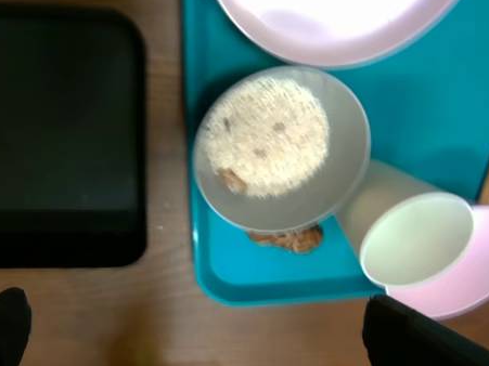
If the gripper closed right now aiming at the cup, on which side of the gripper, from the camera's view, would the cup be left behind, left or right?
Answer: right
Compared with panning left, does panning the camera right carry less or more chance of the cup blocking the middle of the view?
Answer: more
